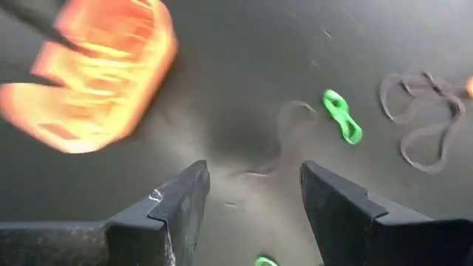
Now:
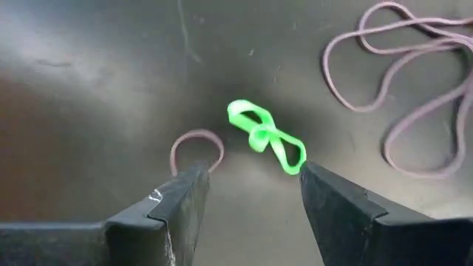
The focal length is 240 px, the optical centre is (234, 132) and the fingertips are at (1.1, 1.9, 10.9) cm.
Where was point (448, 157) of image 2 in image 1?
[436, 160]
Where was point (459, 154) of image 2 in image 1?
[442, 160]
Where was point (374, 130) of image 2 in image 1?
[396, 133]
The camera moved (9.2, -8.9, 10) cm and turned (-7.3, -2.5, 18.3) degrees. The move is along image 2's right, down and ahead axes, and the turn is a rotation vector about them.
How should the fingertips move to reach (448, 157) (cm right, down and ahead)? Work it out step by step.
Same point in image 1: (436, 160)
Lens distortion: small
Without the rotation = (436, 160) rotated by (7.3, 2.5, -18.3) degrees = (450, 61)
Disparity in y = 61 − 157 = -96 px
Pixels from centre = 61 − 132 = -71 px
Depth = (focal length × move down − pixels from centre × move ahead) ÷ disparity = (240 × (-8.9) − (-71) × 10) ÷ (-96) = (-2136 − (-710)) ÷ (-96) = -1426 ÷ (-96) = 14.9 cm
Right of the camera ≈ 13.5 cm
Down from the camera ≈ 1.6 cm
From the fingertips = (right, down, depth) − fingertips = (13.5, 1.6, 14.9) − (1.1, 1.9, 10.9) = (12.4, -0.3, 4.0) cm
Is that point where the fingertips would close? no
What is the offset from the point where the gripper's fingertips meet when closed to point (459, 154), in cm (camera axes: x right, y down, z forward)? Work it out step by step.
Same point in image 1: (442, 160)
Lens distortion: small
Without the rotation = (442, 160) rotated by (7.3, 2.5, -18.3) degrees = (457, 59)
Disparity in y = 59 − 154 = -95 px
Pixels from centre = 59 − 132 = -73 px
Depth = (focal length × move down − pixels from centre × move ahead) ÷ disparity = (240 × (-8.9) − (-73) × 10) ÷ (-95) = (-2136 − (-730)) ÷ (-95) = -1406 ÷ (-95) = 14.8 cm
Right of the camera ≈ 14.1 cm
Down from the camera ≈ 1.4 cm
From the fingertips = (right, down, depth) − fingertips = (14.1, 1.4, 14.8) − (1.1, 1.9, 10.9) = (13.0, -0.5, 3.9) cm
Is that point where the fingertips would close? no
